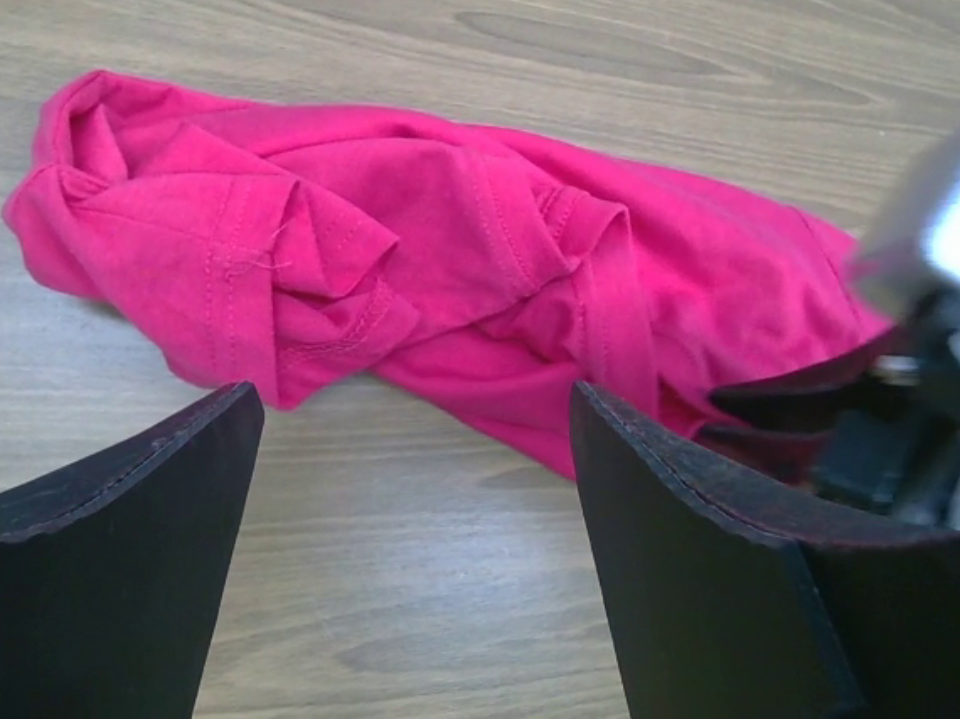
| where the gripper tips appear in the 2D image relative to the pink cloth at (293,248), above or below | below |
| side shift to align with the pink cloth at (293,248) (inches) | left 1.8 |
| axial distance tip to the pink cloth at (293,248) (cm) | 8.7 |
